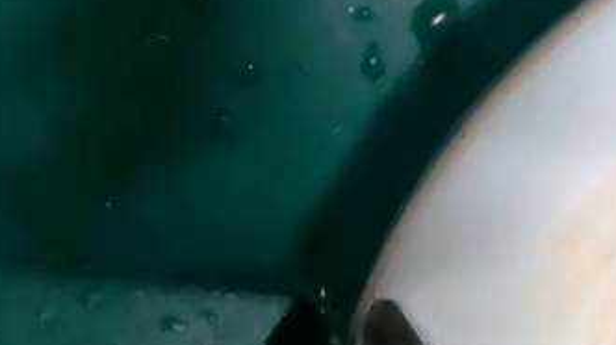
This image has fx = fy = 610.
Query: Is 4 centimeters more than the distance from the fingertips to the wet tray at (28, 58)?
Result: No
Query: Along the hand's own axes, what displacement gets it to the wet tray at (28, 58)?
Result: 4.6 centimeters to the left / 4.1 centimeters up / 1.2 centimeters forward
